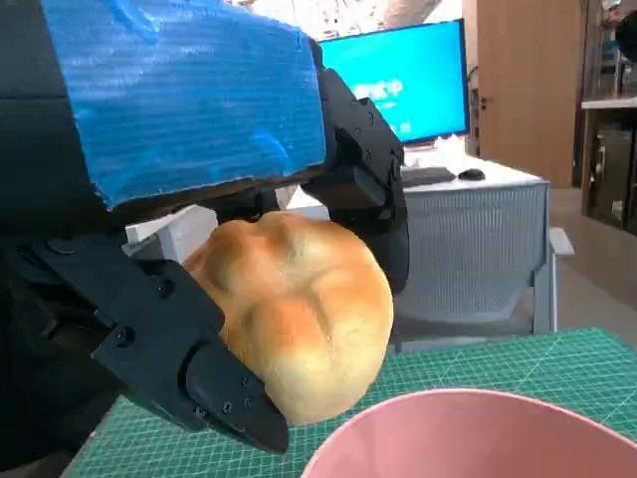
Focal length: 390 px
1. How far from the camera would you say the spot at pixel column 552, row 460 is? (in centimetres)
23.0 centimetres
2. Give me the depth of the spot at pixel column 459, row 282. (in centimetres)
100.0 centimetres
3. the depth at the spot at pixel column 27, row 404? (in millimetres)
935 millimetres
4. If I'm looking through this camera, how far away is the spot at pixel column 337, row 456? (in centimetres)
22.7 centimetres
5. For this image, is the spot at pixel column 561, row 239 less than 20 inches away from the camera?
No
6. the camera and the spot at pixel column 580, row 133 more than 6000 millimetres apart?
No
